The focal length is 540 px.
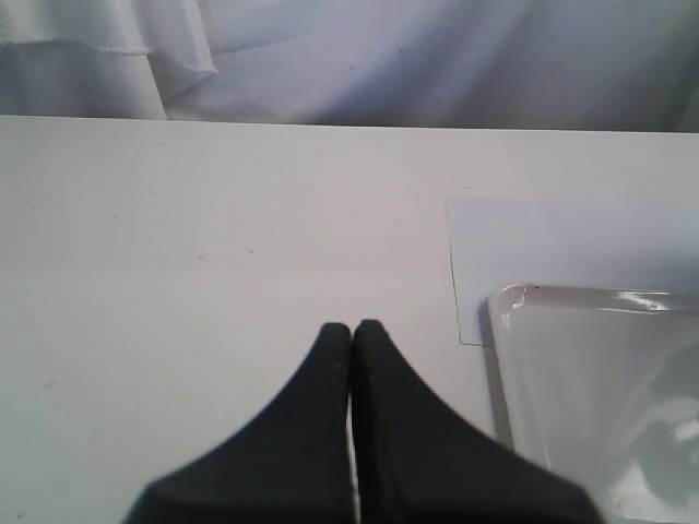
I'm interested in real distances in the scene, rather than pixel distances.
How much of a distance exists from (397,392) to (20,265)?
469 millimetres

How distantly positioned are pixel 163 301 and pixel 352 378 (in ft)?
1.150

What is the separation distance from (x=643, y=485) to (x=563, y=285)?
6.02 inches

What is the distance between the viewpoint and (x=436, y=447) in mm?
68

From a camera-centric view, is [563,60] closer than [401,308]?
No

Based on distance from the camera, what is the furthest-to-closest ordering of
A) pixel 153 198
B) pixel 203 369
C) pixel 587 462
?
pixel 153 198 > pixel 203 369 > pixel 587 462

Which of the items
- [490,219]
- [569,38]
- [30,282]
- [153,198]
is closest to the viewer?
[30,282]

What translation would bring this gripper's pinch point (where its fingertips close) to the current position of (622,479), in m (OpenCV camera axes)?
(0.145, 0.098, 0.170)

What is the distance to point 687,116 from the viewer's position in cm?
84.8

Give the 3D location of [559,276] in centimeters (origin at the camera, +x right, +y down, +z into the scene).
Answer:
(17.1, 3.2, 43.5)

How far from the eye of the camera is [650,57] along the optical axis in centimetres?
81.2

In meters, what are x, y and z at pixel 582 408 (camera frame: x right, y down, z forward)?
(0.142, 0.104, 0.328)

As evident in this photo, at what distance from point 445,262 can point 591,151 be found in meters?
0.298

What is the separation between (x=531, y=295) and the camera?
1.324 feet

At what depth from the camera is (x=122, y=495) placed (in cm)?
28.9

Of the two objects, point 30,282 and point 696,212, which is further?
point 696,212

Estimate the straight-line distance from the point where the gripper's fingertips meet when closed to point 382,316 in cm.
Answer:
28.1

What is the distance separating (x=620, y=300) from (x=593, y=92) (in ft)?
1.830

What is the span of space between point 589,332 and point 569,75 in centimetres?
58.5

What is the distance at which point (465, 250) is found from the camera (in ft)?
1.530

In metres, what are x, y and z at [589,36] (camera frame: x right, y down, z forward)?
(0.358, -0.298, 0.805)

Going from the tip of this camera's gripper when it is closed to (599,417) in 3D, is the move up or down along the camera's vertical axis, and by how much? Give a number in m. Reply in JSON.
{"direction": "down", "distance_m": 0.075}

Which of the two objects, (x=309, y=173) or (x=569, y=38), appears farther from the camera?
(x=569, y=38)

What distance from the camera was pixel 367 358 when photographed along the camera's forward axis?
3.84 inches

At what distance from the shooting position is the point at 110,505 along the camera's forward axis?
28.4 cm

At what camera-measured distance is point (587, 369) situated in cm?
35.3

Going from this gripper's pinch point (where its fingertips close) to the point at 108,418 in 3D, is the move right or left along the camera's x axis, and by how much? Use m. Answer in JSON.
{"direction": "left", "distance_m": 0.147}
